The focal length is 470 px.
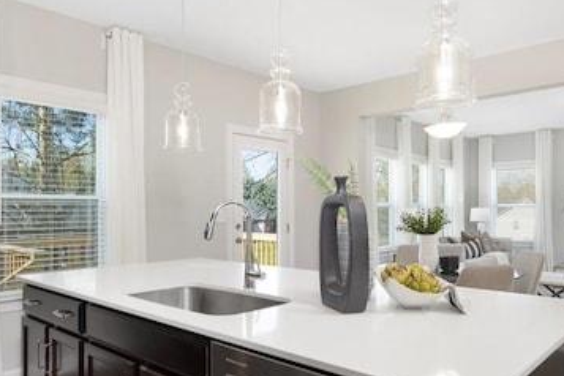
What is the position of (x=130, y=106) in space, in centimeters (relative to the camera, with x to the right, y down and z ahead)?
(-127, -68, 417)

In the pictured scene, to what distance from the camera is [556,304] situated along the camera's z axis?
5.72 feet

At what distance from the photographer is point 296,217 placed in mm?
5692

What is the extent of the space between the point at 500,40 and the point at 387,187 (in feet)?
11.0

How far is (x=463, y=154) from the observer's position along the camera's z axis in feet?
29.9

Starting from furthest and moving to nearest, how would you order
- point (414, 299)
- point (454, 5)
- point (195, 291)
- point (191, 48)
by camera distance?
point (191, 48) > point (195, 291) > point (454, 5) > point (414, 299)

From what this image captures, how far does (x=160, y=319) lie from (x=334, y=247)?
2.12 feet

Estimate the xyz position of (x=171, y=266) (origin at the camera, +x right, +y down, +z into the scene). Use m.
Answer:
(-0.72, 0.52, 3.15)

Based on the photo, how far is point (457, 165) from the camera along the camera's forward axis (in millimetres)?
9000

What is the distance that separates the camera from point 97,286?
7.53 feet

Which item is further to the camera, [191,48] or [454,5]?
[191,48]

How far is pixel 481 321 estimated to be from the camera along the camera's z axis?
1.48 meters

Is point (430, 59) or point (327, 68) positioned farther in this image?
point (327, 68)

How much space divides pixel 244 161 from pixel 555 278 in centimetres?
384

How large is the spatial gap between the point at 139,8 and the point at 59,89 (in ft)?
2.90

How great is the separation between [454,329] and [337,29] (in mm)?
3189

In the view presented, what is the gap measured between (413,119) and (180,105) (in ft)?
17.5

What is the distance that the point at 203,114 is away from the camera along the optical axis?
486 centimetres

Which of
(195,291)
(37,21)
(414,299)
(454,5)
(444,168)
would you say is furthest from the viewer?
(444,168)

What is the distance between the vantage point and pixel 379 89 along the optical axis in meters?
5.48

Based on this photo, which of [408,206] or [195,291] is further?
[408,206]

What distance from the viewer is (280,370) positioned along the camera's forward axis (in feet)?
4.04

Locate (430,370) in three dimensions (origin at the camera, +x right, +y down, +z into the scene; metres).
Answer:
(0.35, 0.42, 1.04)
